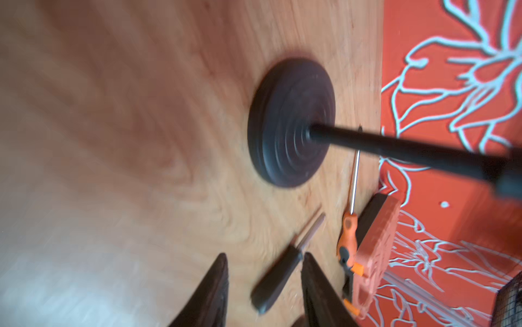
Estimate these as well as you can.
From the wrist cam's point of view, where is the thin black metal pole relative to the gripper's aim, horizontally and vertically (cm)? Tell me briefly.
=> 9.2cm right and 4.0cm up, roughly.
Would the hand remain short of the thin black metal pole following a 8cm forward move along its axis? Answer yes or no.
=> No
